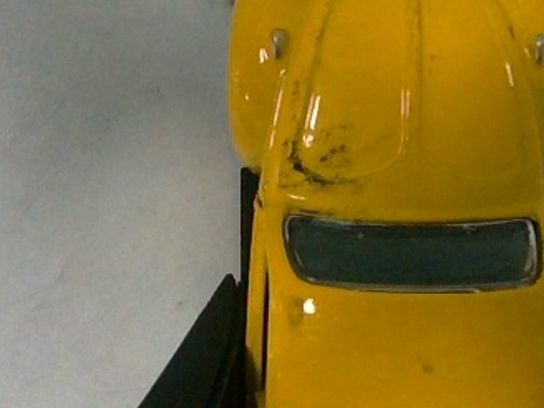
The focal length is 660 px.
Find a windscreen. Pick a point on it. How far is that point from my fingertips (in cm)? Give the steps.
Where the fingertips would meet: at (356, 290), depth ≈ 10.0 cm
Windscreen: at (412, 252), depth ≈ 7.6 cm
Forward = object depth − fingertip depth = 7.6 − 10.0 = -2.4 cm
Right of the fingertips ≈ 0.5 cm
Down from the fingertips ≈ -1.0 cm
Distance = √(forward² + right² + down²) = √((-2.4)² + 0.5² + (-1.0)²) = 2.6 cm
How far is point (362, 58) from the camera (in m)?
0.08
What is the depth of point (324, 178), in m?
0.08
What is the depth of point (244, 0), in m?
0.09
